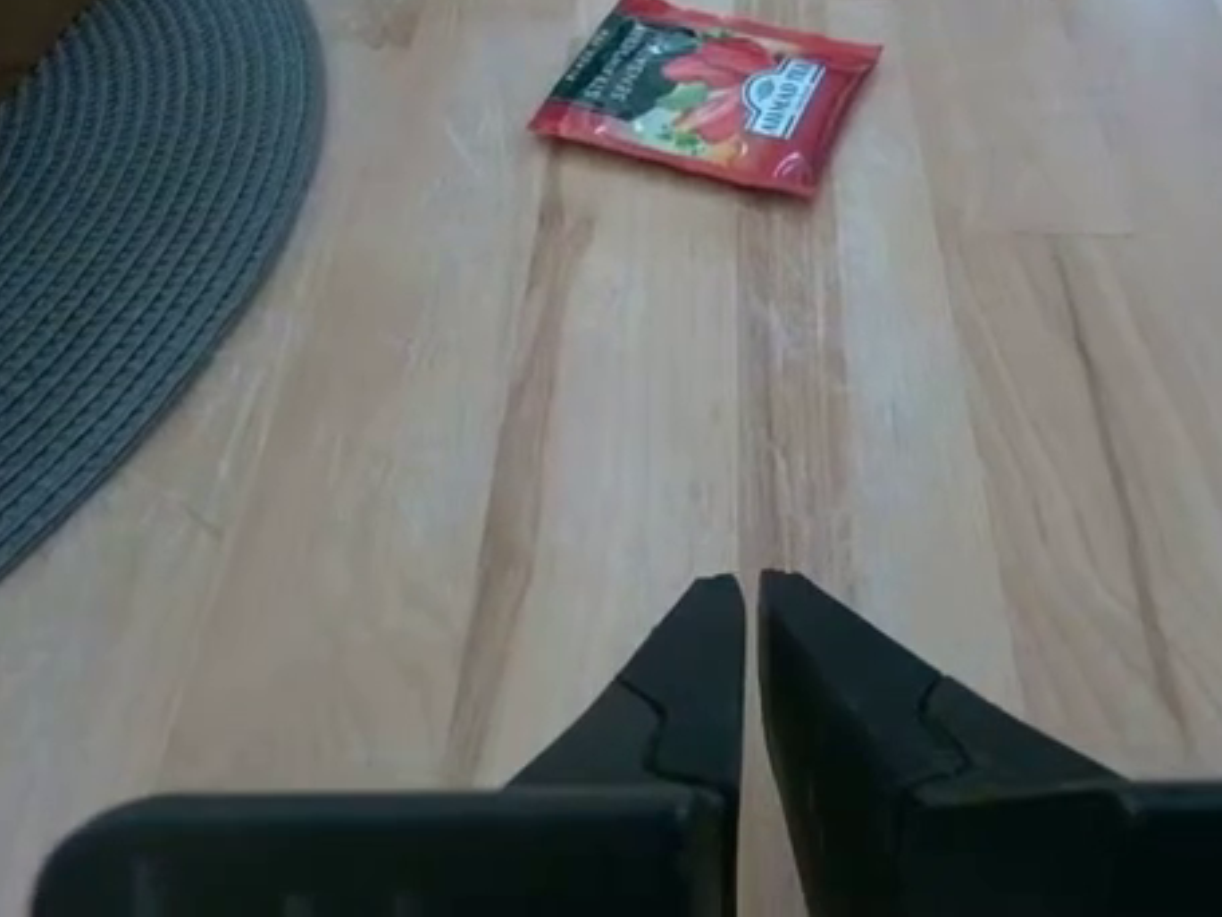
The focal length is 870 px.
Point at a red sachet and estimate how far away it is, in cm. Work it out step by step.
Position in the image: (708, 87)
Opposite edges: (577, 56), (839, 124)
Span in pixels = √((839 − 577)² + (124 − 56)²) = 271 px
Physical span ≈ 7.5 cm
Distance = focal length × physical span ÷ span in pixels = 870 × 7.5 ÷ 271 = 24.1 cm
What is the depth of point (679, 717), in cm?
6.8
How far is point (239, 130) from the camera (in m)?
0.229
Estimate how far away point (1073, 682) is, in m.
0.144
